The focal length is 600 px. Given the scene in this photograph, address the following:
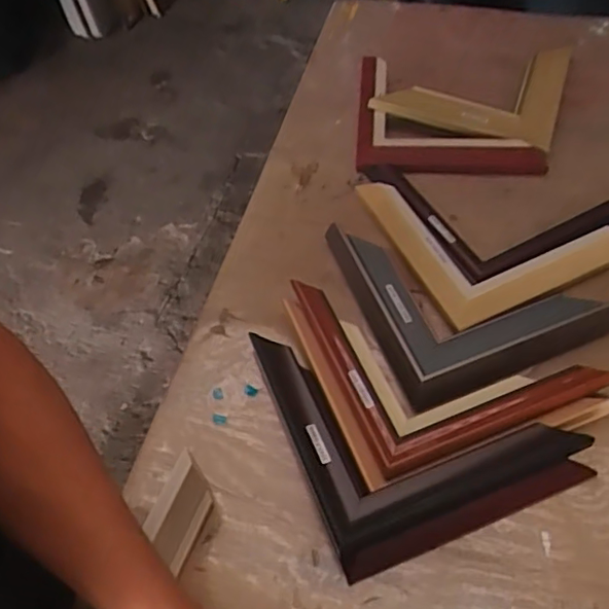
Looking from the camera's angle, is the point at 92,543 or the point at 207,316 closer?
the point at 92,543

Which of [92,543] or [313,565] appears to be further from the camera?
[313,565]

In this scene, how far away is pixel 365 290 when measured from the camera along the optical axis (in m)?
0.549

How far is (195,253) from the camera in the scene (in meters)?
1.705

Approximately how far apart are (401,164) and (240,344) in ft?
0.893

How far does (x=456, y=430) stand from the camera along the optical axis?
464 millimetres

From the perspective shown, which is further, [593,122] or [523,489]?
[593,122]

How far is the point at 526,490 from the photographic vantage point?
0.451 m

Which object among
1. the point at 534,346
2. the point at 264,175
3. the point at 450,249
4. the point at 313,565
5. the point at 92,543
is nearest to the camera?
the point at 92,543

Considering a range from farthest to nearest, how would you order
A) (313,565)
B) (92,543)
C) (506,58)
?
(506,58), (313,565), (92,543)

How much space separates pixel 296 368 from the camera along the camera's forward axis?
20.30 inches

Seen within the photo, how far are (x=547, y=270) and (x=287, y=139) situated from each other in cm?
32.2

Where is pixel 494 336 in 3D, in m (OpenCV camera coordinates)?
(0.159, 0.027, 0.507)

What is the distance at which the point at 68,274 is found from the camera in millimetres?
1723

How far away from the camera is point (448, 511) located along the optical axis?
44.0cm

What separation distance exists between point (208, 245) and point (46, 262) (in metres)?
0.487

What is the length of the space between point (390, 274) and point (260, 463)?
0.212 meters

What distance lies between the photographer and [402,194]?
0.628 meters

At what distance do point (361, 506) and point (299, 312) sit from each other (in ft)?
0.623

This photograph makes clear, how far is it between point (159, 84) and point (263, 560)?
213.2 cm

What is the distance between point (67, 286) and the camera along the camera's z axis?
5.537 ft

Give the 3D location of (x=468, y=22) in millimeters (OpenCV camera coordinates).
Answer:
(213, -366, 783)

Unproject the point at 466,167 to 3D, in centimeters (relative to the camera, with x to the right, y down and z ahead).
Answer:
(17.2, -14.6, 64.2)
